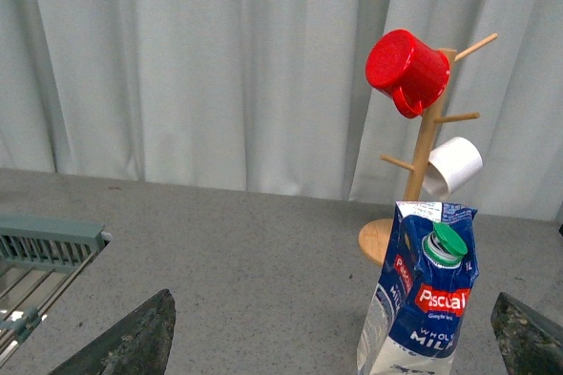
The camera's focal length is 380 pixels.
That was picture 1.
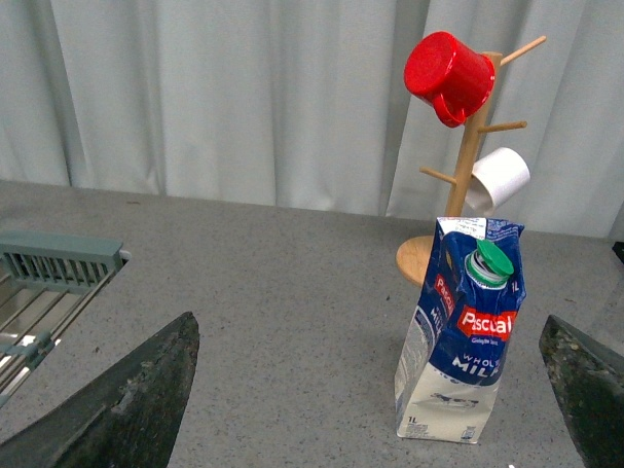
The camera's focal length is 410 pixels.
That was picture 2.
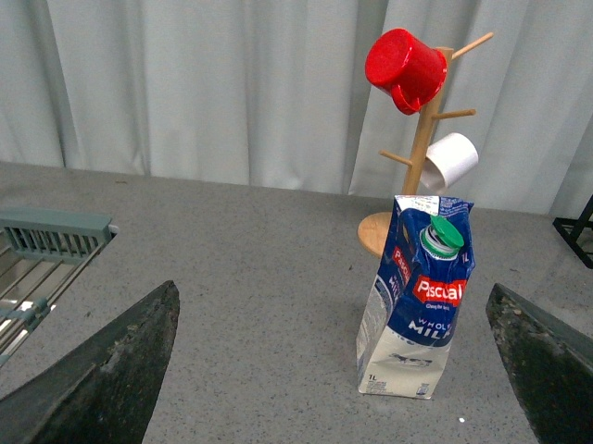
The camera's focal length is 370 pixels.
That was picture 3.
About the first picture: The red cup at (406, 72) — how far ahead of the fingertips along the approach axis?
349 millimetres.
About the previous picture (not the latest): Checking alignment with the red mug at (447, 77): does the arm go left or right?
Right.
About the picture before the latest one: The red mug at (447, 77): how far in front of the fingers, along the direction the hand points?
348 millimetres.
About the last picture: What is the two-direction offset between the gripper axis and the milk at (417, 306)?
82 millimetres to the right and 127 millimetres down.
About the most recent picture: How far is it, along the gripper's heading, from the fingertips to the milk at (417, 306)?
135 millimetres.
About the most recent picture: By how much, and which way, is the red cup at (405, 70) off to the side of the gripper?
108 millimetres to the right.
